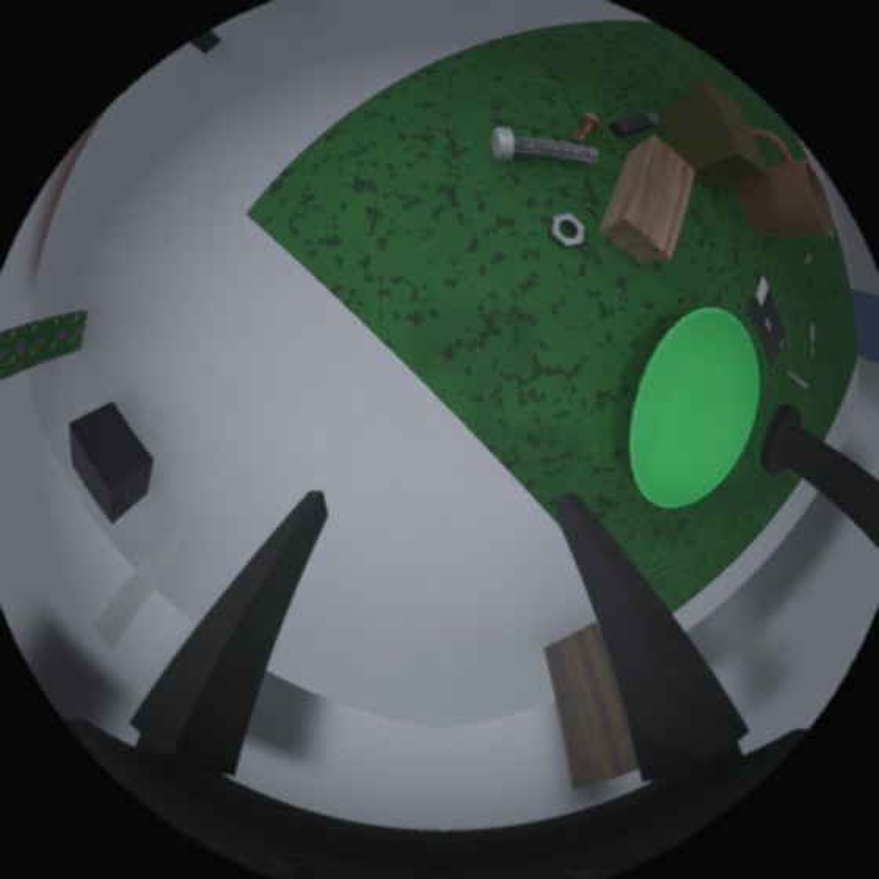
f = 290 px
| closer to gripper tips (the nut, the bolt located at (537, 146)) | The nut. |
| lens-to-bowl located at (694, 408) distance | 17.3 cm. |
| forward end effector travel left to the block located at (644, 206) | 5.3 cm. |
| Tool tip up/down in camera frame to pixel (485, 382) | Up. |
